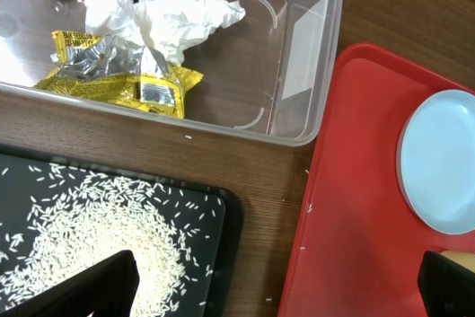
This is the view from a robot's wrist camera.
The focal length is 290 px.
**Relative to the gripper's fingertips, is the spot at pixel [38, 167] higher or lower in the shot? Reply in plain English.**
In the shot, the spot at pixel [38, 167] appears higher than the gripper's fingertips.

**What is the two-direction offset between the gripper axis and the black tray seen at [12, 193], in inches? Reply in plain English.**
The in-plane displacement from the gripper axis to the black tray seen at [12, 193] amounts to 8.6 in to the left and 2.1 in down.

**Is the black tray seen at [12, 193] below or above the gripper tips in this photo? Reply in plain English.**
The black tray seen at [12, 193] appears above the gripper tips in the photo.

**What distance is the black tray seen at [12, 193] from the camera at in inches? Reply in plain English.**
The black tray seen at [12, 193] appears at a camera distance of 9.2 in.

